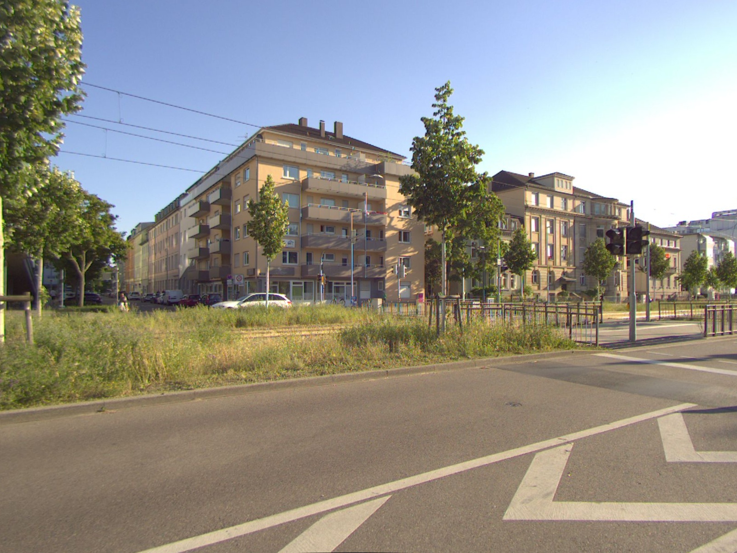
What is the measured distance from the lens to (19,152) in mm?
6269

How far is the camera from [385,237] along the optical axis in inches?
1963

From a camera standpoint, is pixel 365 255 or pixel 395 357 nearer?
pixel 395 357

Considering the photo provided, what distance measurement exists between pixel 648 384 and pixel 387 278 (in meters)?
42.8

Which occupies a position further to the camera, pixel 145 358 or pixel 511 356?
pixel 511 356

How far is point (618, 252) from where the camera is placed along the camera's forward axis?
512 inches

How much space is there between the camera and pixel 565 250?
71.7 meters

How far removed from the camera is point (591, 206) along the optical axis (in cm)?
7507

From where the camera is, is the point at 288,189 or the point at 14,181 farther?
the point at 288,189

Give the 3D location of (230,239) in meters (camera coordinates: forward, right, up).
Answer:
(49.22, -15.08, 3.90)

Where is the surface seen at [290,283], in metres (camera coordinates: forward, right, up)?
(45.15, -7.78, -0.64)

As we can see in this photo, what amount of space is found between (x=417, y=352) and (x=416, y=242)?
144ft

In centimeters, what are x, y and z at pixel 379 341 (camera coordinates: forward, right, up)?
(1045, 25, -144)

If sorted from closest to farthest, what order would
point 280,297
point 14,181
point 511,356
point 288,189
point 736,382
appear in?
1. point 14,181
2. point 736,382
3. point 511,356
4. point 280,297
5. point 288,189

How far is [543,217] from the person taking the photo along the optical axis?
6861 cm

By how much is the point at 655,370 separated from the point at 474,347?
321 centimetres

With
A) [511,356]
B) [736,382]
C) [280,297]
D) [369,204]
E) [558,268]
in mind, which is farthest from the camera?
[558,268]

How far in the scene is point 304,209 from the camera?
44.7 meters

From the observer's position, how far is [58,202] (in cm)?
1676

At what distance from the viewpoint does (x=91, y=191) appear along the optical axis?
37.9 metres

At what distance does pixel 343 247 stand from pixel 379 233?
8.39m

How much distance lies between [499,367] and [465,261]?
1829 inches

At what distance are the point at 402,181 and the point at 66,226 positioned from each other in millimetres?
13414
